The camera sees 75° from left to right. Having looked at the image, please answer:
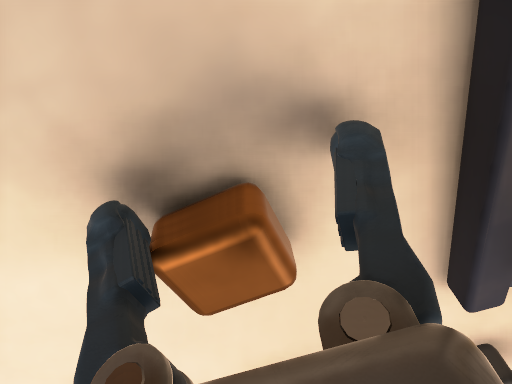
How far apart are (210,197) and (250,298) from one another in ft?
0.153

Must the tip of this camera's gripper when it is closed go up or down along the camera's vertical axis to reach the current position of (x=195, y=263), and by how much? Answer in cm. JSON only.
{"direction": "down", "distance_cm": 3.0}

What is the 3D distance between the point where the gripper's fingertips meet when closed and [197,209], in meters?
0.021

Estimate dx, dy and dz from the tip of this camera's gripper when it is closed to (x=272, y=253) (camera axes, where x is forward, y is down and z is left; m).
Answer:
(0.005, 0.026, -0.015)

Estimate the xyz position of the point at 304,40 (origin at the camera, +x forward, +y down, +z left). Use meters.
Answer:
(0.107, -0.049, -0.016)

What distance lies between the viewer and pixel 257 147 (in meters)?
0.129

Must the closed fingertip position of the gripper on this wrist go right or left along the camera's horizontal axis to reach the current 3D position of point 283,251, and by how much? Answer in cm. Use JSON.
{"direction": "right", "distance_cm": 1.9}

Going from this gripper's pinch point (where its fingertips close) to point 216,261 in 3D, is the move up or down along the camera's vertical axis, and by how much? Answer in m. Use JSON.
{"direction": "down", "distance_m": 0.029}

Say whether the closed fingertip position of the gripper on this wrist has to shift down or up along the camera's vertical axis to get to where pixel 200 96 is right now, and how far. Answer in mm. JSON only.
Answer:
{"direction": "up", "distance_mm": 30}

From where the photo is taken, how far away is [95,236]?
0.109m

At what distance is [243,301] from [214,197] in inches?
1.86

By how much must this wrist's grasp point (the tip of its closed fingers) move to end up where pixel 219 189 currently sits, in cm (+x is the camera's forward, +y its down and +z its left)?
(1.6, 0.2, 0.7)

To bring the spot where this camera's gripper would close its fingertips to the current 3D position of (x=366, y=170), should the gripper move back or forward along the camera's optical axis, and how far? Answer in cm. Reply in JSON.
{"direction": "back", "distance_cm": 2.9}

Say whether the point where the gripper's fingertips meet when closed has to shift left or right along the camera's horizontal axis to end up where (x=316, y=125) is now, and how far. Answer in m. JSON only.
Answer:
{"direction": "right", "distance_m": 0.031}

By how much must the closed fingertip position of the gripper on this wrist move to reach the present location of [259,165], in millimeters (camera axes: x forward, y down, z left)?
(11, -8, -10)

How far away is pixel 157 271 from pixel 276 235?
4.8 cm

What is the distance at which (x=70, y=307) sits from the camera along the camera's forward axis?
0.175 m

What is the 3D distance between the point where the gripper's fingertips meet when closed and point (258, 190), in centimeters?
1.4

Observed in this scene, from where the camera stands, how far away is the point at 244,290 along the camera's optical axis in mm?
138

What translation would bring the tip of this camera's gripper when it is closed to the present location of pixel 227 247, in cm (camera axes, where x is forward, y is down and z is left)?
(-0.1, 2.3, 0.2)
